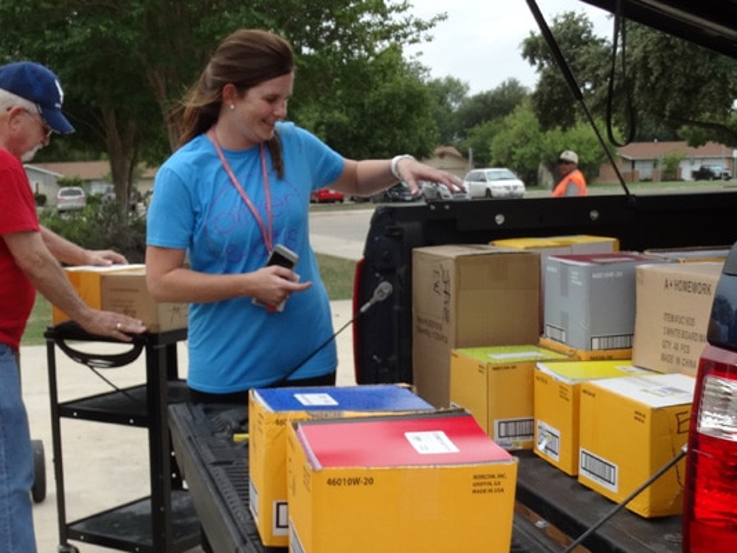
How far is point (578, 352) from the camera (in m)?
2.305
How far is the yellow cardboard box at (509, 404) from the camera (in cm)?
231.2
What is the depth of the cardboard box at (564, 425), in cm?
216.2
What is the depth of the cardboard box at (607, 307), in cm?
230.9
